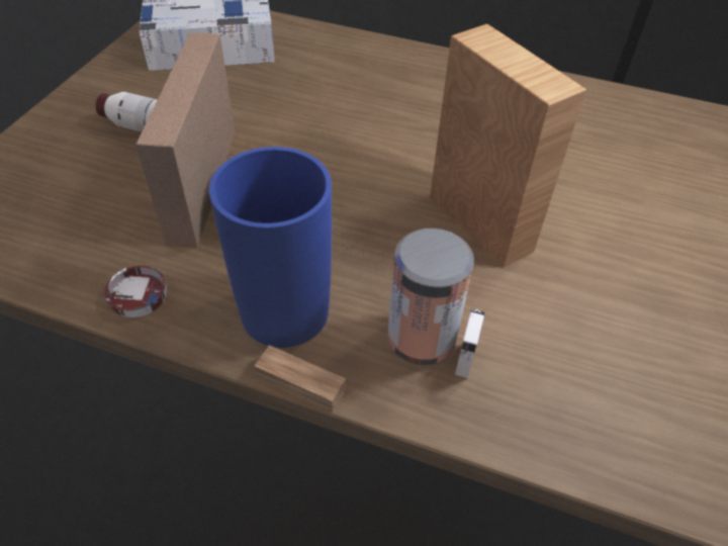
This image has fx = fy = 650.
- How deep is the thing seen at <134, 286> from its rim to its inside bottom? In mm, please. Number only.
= 10
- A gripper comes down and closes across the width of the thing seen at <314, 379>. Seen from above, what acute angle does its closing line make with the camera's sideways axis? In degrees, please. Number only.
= 65
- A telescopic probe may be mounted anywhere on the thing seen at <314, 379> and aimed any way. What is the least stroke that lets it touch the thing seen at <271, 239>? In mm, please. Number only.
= 10
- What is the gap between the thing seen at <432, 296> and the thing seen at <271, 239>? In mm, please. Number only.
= 57
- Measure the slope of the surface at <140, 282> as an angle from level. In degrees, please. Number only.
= 0
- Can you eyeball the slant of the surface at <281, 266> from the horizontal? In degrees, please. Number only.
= 89
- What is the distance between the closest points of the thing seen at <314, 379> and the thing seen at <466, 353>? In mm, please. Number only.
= 103
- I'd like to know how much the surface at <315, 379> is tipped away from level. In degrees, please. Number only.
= 0
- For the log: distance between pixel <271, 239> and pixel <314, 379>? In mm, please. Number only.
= 144
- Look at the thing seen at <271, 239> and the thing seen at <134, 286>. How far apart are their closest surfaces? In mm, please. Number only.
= 76
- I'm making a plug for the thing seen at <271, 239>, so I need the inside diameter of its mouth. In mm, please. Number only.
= 89
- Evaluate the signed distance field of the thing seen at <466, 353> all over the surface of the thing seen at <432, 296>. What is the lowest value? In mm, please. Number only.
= 7
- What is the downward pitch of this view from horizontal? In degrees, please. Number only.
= 49
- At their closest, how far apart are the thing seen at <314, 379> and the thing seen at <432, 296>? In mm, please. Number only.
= 60
